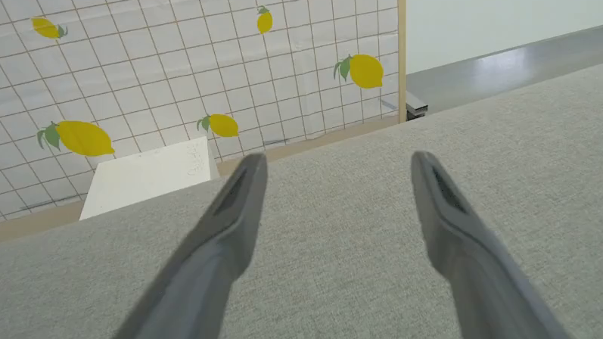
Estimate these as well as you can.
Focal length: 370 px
Along the camera's viewing axis, the spot at pixel column 67, row 267 is 0.249 meters out.
Relative to the camera, the spot at pixel column 551, row 1 sits at a depth of 1.043 meters.
Of the spot at pixel column 205, row 231 and the spot at pixel column 593, row 290, the shallower in depth is the spot at pixel column 205, row 231.
Comparing the spot at pixel column 73, row 29 and the spot at pixel column 432, row 213, the smaller distance from the camera belongs to the spot at pixel column 432, row 213.
The spot at pixel column 297, row 250 lies at roughly 0.224 meters from the camera.
